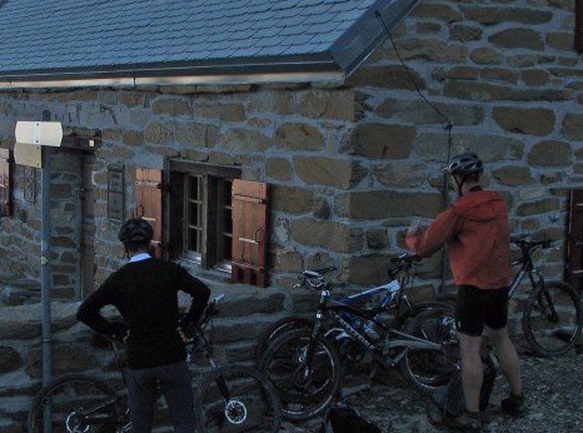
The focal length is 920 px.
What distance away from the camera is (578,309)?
8.28 meters

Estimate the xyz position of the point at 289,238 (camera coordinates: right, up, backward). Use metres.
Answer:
(-0.02, -0.18, -7.84)

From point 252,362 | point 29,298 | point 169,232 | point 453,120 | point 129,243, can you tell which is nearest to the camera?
point 129,243

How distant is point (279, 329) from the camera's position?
6.51m

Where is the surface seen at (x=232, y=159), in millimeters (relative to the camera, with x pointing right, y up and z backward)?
(-545, 522, -8430)

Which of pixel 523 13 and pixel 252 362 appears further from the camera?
pixel 523 13

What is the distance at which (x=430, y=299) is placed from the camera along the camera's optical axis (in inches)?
298

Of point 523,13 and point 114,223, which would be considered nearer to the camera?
point 523,13

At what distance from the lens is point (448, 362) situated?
709cm

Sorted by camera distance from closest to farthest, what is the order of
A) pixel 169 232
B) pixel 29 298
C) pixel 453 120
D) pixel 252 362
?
pixel 252 362, pixel 453 120, pixel 169 232, pixel 29 298

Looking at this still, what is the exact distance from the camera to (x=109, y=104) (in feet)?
33.8

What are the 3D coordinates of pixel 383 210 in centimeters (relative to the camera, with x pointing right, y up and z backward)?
(73, 5, -740)

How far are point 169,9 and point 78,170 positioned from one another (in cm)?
289

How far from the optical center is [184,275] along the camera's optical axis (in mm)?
5105

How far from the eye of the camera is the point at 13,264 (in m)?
12.9

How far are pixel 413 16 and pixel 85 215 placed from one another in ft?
20.2

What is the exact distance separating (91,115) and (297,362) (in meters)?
5.21

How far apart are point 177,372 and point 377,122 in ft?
9.71

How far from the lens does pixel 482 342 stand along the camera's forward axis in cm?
644

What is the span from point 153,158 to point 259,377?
161 inches

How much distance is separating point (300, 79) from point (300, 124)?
0.39 meters

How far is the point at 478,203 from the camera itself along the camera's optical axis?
5.90 metres

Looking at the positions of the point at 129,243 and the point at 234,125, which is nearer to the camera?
the point at 129,243
